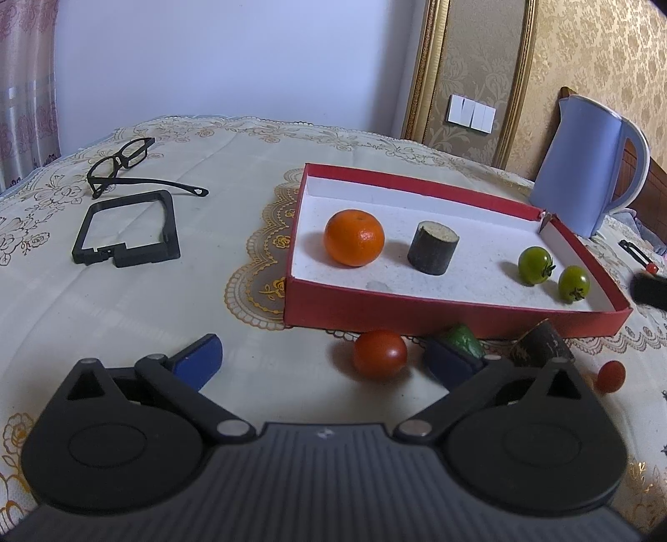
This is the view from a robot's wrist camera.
(1) Which is the closer of the two, pixel (332, 379) or pixel (328, 68)? Use a full sentence.
Solution: Checking pixel (332, 379) against pixel (328, 68), the one with less depth is pixel (332, 379).
(2) How far away does pixel (154, 277) sit from the point where this was shot? I need it in cm. Use a full sentence.
Solution: From the viewpoint of this photo, pixel (154, 277) is 18.6 centimeters away.
(3) Would pixel (424, 25) be more than 100 centimeters from the camera in this shot?
Solution: No
(4) Is it pixel (147, 218) or pixel (461, 98) that's farther from the camera? Use a full sentence.
Solution: Between pixel (461, 98) and pixel (147, 218), the one that lies farther from the camera is pixel (461, 98).
(5) Camera distance of pixel (462, 320)? I need it in cm. Use a full sentence.
Solution: Pixel (462, 320) is at a depth of 16.3 centimeters.
